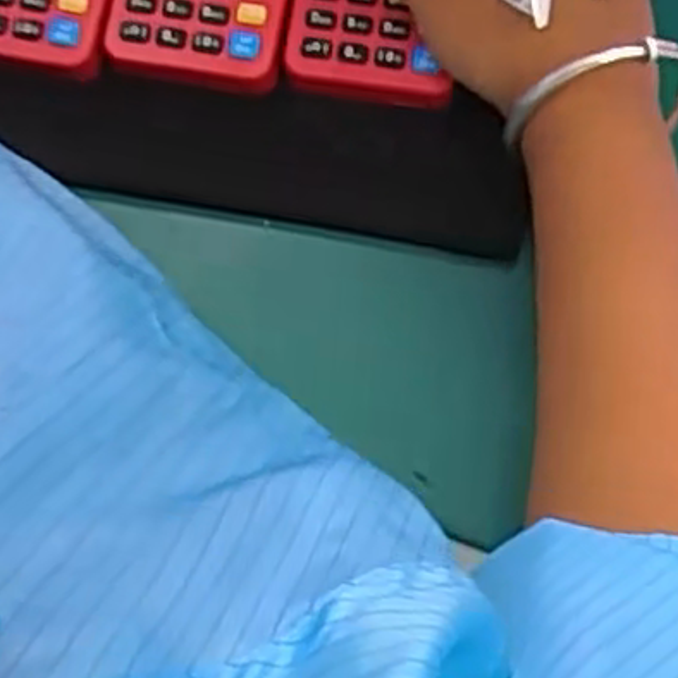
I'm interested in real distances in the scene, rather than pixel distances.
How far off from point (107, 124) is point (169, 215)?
3.9 centimetres

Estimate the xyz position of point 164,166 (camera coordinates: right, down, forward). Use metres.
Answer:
(-0.062, -0.062, 0.428)

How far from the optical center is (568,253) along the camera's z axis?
385 mm

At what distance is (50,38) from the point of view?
42.0 cm

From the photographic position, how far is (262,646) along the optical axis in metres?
0.222

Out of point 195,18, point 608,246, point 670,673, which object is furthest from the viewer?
point 195,18

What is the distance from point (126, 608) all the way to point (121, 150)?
25.0 cm

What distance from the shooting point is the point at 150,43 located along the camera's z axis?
16.43 inches

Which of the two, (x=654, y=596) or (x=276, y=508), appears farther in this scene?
(x=654, y=596)

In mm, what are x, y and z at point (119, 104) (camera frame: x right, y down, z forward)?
(-78, -84, 428)

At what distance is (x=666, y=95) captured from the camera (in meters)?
0.405

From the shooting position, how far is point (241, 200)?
428 mm

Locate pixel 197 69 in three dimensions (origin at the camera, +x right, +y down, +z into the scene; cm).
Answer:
(-4.9, -9.4, 41.7)

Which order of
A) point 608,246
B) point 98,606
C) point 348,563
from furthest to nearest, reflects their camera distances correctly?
point 608,246 → point 348,563 → point 98,606

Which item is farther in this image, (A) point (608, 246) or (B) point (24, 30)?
(B) point (24, 30)

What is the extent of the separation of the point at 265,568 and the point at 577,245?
0.190 m

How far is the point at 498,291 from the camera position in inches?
16.75

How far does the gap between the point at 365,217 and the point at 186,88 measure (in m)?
0.080

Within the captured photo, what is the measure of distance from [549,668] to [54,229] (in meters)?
0.164

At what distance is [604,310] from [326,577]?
173 mm

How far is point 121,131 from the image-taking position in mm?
427

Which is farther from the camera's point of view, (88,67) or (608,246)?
(88,67)

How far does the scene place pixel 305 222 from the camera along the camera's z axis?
0.428 m
